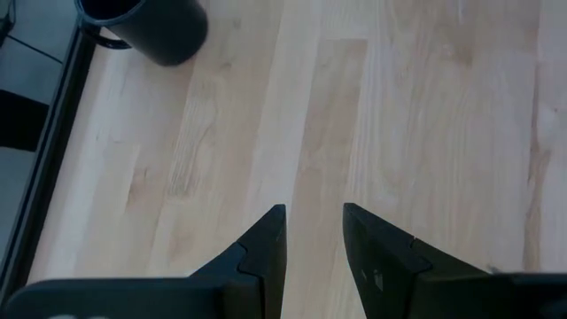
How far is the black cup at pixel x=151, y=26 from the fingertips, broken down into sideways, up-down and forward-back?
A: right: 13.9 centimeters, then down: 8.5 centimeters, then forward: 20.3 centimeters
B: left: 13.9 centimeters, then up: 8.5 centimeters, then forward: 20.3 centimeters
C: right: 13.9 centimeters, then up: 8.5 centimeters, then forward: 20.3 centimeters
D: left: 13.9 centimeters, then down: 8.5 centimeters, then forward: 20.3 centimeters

B: left: 13.9 centimeters, then up: 8.5 centimeters, then forward: 20.3 centimeters

